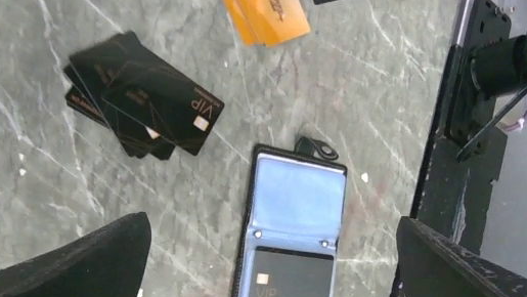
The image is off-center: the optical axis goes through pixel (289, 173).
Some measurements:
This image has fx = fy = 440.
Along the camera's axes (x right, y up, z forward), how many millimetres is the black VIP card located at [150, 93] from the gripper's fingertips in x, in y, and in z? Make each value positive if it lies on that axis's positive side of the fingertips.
(-103, 80, 198)
